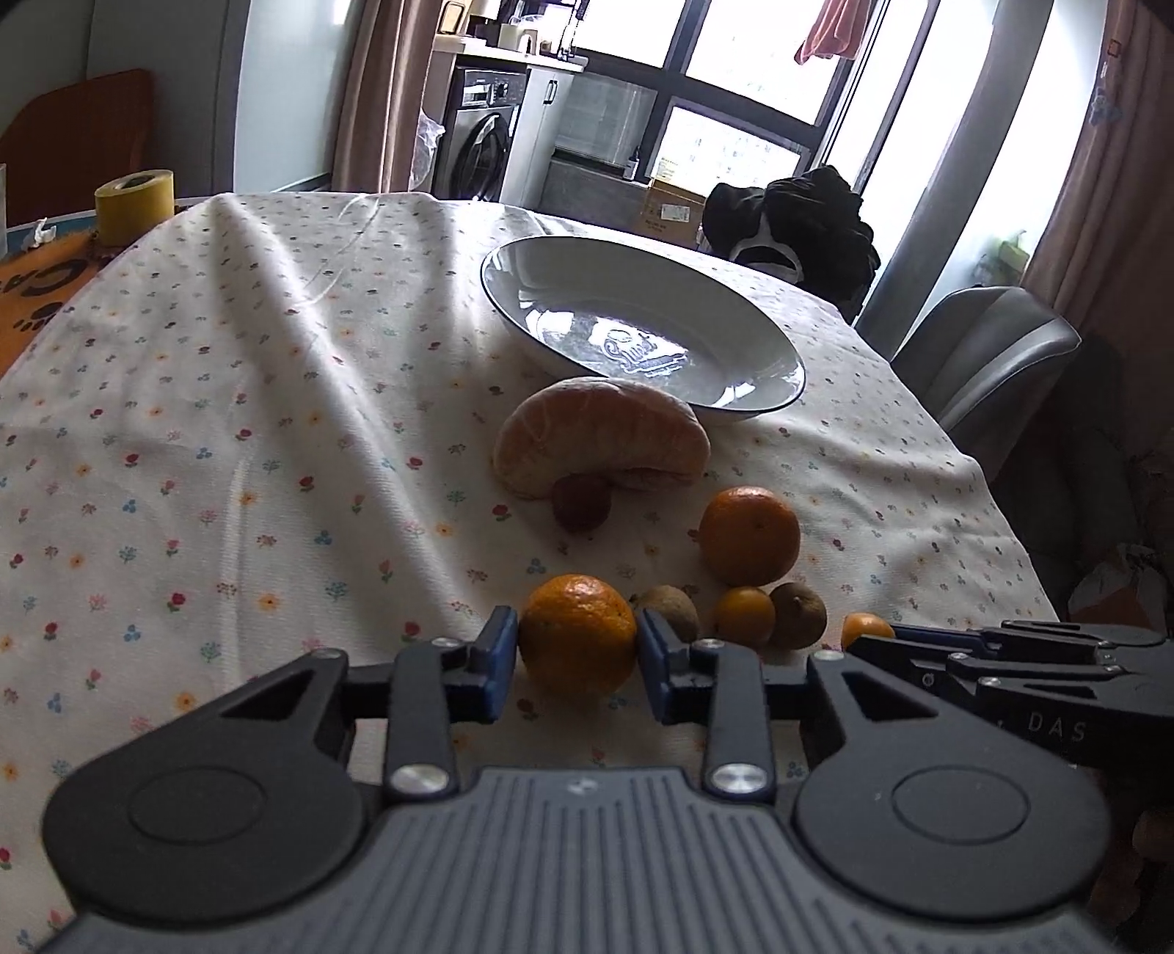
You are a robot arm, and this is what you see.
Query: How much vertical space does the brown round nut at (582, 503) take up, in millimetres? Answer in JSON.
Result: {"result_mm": 19}
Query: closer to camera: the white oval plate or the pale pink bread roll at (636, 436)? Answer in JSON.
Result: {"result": "pale pink bread roll"}
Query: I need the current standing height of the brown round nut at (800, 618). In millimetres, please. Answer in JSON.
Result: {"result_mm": 23}
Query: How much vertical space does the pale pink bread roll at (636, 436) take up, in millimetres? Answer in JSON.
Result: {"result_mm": 45}
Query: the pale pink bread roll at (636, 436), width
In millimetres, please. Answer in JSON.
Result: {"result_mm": 42}
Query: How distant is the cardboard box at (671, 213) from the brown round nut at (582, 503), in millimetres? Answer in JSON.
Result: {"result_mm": 2469}
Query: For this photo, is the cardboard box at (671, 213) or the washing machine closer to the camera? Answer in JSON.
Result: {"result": "washing machine"}
